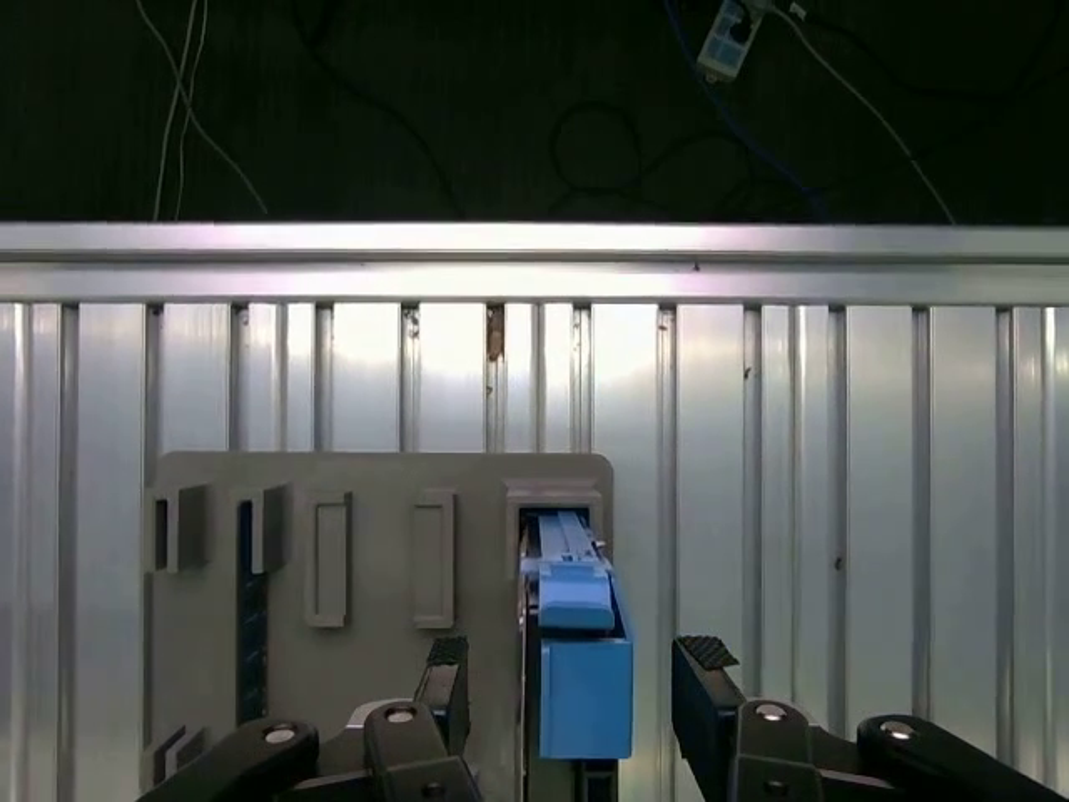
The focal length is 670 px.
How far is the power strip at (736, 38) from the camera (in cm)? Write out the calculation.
Physical size ≈ 7.2 cm
Opposite edges: (712, 28), (750, 45)
Size in pixels = √((750 − 712)² + (45 − 28)²) = 42 px
Depth = focal length × physical size ÷ size in pixels = 670 × 7.2 ÷ 42 = 114.9 cm
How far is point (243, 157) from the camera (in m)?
1.13
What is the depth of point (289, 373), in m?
0.31
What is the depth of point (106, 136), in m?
1.13
